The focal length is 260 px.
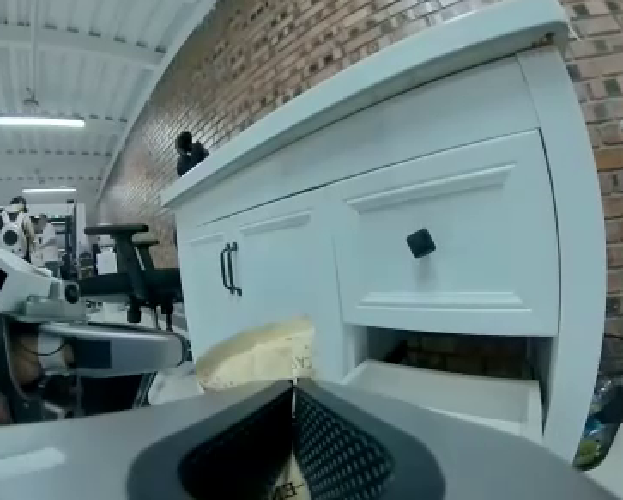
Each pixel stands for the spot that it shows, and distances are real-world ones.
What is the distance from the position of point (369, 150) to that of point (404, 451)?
35.3cm

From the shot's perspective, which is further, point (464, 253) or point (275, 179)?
point (275, 179)

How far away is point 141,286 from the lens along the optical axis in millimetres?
883

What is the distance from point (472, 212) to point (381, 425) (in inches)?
10.73

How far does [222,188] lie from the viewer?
0.601 metres

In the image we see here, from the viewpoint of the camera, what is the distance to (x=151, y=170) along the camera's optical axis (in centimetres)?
227.4

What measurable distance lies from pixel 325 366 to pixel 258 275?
0.756 feet

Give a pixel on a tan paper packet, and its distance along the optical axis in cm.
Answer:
(253,356), 11.5 cm

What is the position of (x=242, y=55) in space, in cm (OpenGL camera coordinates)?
(-35.9, 106.4, -119.8)

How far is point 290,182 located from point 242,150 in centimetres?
12.3

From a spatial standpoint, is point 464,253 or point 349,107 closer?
point 464,253

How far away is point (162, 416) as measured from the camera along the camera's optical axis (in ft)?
0.201

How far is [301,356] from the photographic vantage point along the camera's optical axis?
0.398 ft

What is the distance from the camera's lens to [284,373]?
0.116 metres

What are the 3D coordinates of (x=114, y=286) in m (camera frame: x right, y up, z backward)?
(-0.776, -0.141, -0.856)

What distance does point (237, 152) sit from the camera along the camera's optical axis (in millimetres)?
486

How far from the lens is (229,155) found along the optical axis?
1.662 feet
